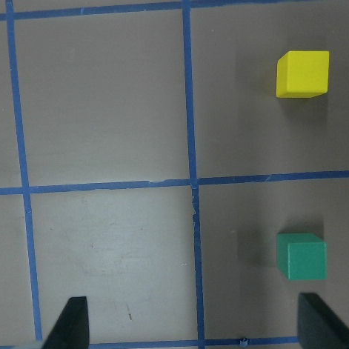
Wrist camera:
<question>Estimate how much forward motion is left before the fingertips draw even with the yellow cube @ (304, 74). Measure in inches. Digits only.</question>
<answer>10.9</answer>
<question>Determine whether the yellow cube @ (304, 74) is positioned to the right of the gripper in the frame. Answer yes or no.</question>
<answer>yes</answer>
